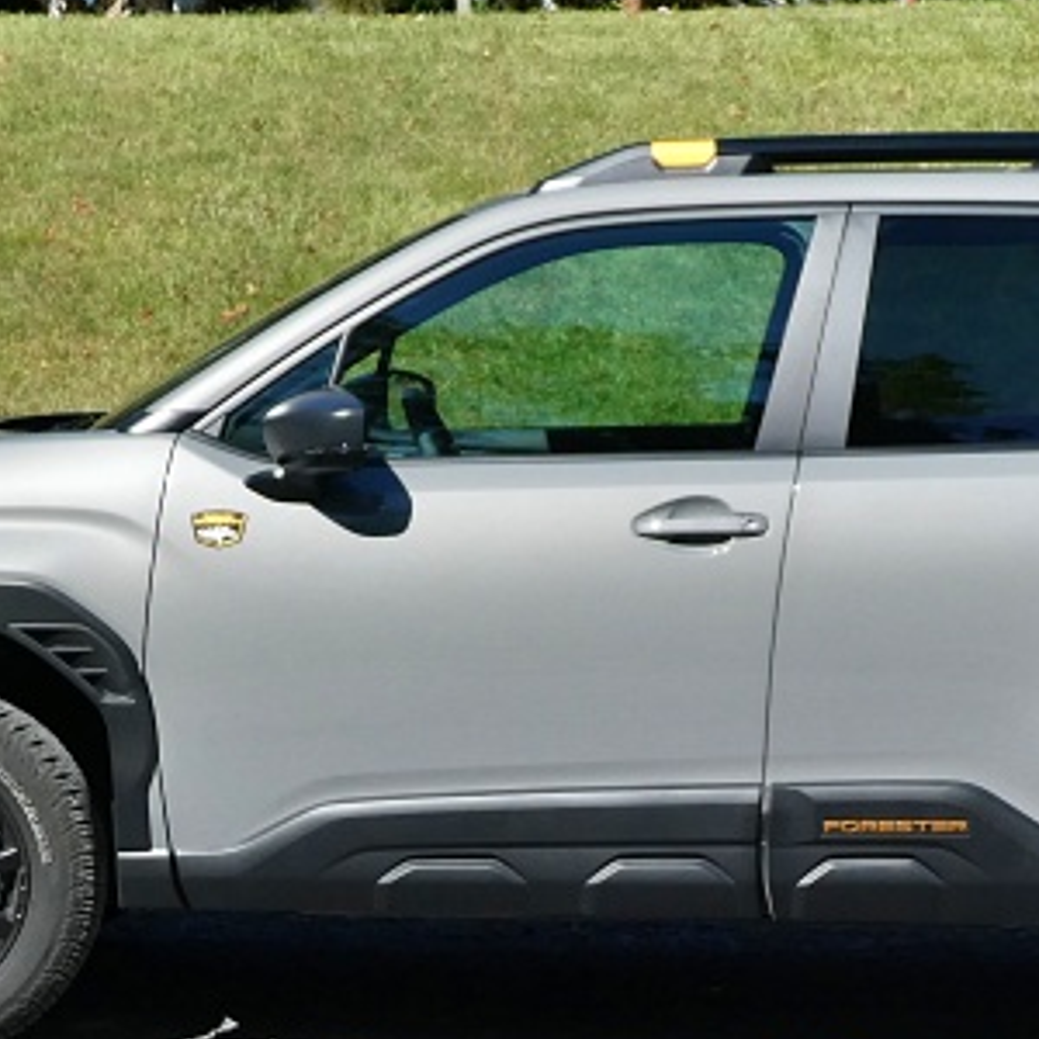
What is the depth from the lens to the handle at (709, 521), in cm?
674.7
